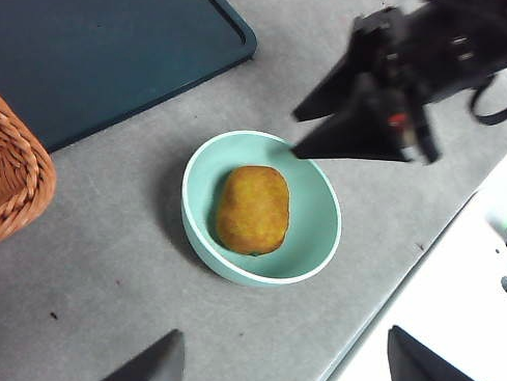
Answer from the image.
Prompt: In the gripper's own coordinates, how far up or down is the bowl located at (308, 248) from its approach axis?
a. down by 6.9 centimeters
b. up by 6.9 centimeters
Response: a

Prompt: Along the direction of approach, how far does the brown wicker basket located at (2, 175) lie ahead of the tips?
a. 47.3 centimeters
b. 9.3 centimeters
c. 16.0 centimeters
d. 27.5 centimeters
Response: c

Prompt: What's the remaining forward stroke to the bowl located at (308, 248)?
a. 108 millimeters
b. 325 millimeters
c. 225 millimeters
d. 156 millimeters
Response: c

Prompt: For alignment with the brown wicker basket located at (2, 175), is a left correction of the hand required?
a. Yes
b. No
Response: a

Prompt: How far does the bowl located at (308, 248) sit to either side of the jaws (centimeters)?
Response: right by 1.5 centimeters

